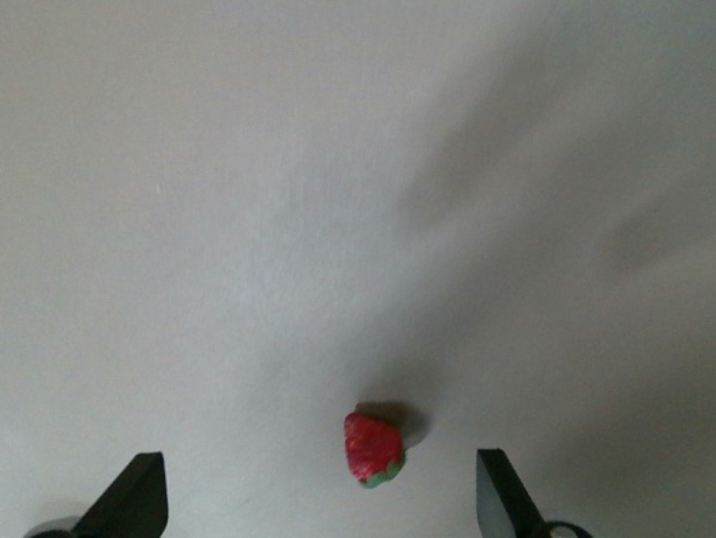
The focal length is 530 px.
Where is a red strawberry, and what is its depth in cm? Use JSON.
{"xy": [373, 441], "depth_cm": 26.4}
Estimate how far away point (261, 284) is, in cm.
26.8
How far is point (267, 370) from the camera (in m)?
0.29
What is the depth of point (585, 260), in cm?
21.1
